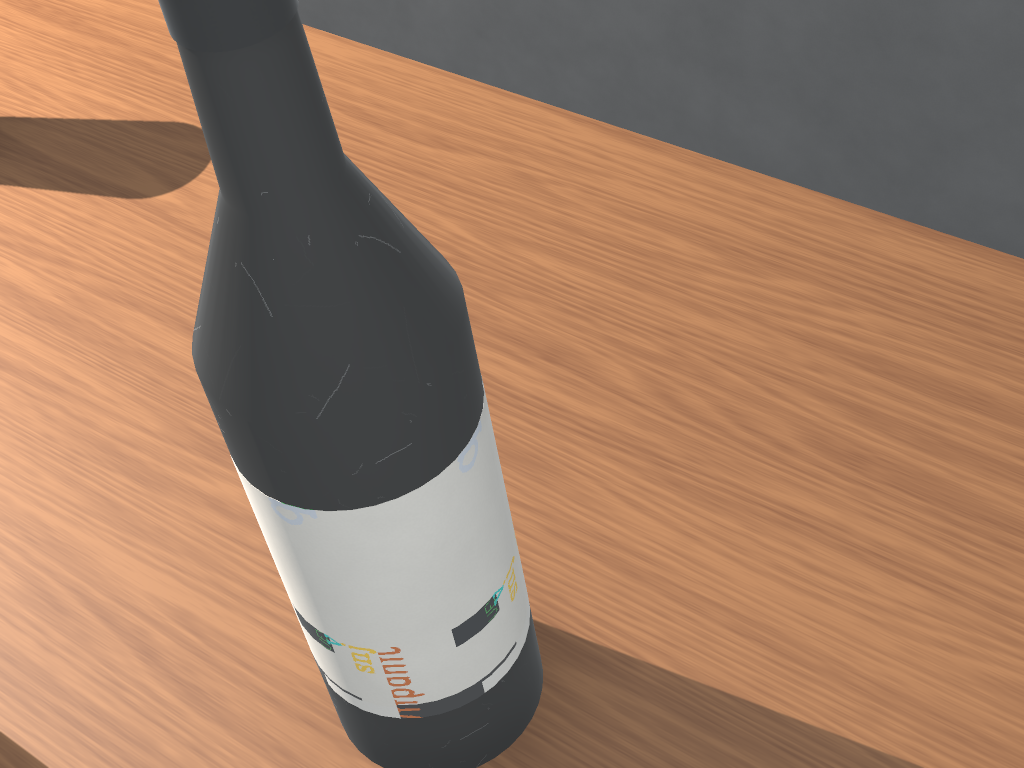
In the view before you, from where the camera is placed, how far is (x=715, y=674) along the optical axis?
53.1 cm

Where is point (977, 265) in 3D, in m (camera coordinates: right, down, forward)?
(0.203, -0.052, 0.653)

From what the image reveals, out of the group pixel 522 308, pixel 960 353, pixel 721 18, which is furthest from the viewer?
pixel 721 18

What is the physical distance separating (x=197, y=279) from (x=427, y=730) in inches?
11.84

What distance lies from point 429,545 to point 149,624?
19.5 centimetres

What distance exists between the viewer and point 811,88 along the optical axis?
0.975 metres

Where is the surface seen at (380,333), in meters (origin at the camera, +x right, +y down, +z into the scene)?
(-0.033, -0.013, 0.379)

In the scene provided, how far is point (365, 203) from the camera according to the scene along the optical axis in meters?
0.374

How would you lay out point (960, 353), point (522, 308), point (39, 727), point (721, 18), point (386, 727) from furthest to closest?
point (721, 18) → point (522, 308) → point (960, 353) → point (39, 727) → point (386, 727)

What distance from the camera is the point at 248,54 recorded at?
330 millimetres

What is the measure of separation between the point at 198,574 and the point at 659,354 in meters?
0.213

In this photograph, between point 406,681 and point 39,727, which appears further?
point 39,727

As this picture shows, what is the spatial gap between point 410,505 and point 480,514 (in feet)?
0.109

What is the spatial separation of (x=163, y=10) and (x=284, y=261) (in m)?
0.067

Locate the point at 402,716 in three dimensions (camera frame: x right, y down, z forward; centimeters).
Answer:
(-3.6, 10.9, 48.8)

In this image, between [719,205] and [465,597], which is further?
[719,205]

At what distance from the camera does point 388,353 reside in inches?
15.01

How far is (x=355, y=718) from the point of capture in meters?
0.504

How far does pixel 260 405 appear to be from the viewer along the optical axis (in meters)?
0.385

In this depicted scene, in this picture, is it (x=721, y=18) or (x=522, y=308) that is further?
(x=721, y=18)

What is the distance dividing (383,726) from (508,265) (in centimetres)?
26.2

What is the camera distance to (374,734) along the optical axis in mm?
504

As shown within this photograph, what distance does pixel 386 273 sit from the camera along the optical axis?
37.8 cm
